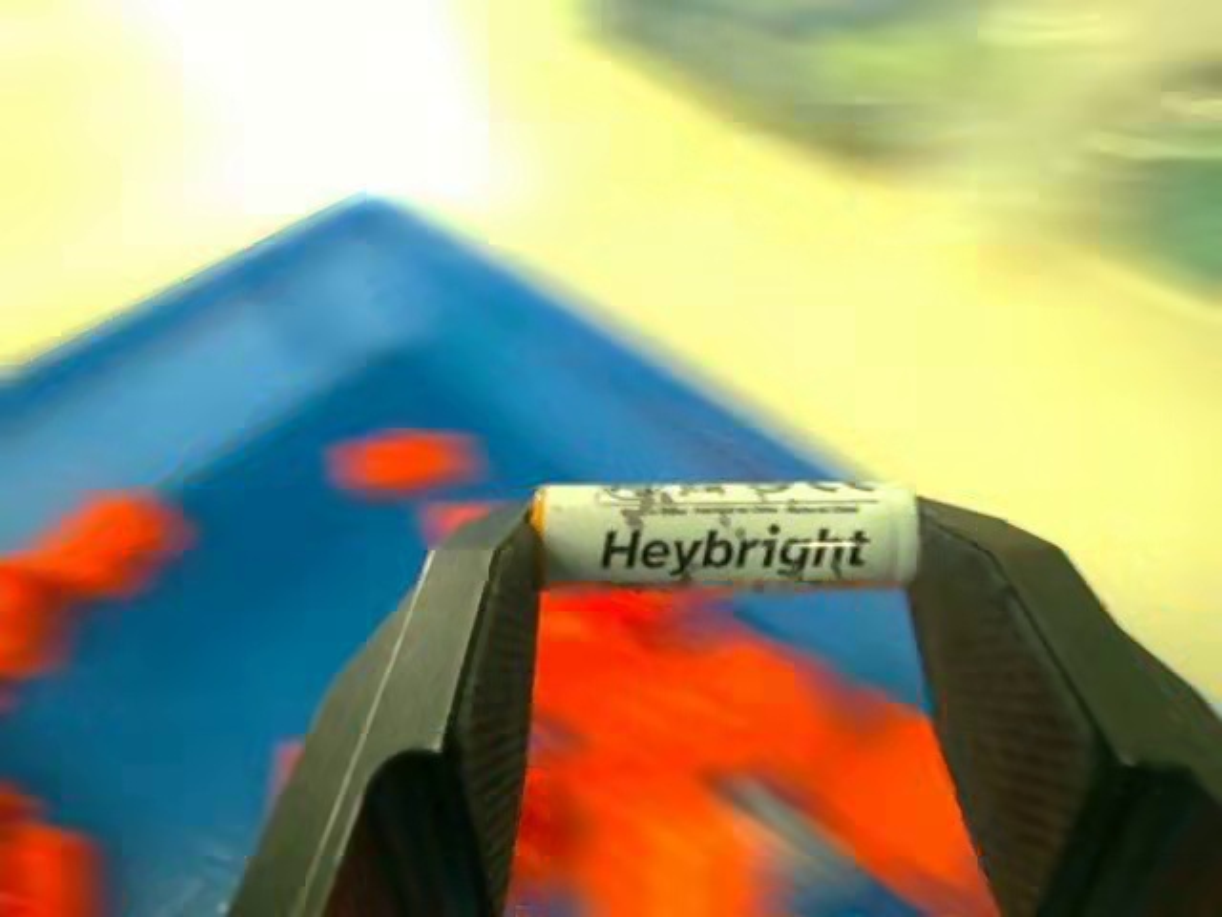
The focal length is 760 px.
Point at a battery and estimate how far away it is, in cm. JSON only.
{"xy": [745, 535], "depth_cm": 8.9}
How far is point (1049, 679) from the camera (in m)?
0.062
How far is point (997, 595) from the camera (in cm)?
7.1
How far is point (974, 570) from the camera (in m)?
0.076
